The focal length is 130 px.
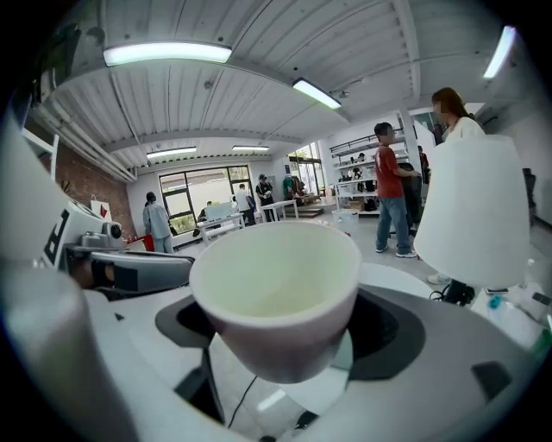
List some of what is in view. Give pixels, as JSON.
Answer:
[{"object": "empty cup", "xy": [277, 293]}]

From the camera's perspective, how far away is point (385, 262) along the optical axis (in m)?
1.305

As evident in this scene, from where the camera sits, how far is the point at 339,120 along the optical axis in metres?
2.993

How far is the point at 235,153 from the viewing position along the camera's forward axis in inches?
171.12

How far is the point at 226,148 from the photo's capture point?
3.714m

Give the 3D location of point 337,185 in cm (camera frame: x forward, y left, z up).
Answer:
(328.9, -158.4, 95.8)

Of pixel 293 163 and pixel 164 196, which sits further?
pixel 293 163

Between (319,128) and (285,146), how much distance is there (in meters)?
1.507

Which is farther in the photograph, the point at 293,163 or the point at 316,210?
the point at 293,163

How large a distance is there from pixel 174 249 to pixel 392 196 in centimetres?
523.1

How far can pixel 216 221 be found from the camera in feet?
6.493

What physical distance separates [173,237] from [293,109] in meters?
4.875

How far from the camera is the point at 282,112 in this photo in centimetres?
249.3

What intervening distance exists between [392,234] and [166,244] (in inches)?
157.04

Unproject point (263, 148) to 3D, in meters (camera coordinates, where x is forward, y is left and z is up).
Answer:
(3.550, 0.451, 2.139)

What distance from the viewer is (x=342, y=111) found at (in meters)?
2.572

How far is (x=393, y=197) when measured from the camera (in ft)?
3.855

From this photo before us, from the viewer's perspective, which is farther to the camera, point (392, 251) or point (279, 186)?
point (279, 186)
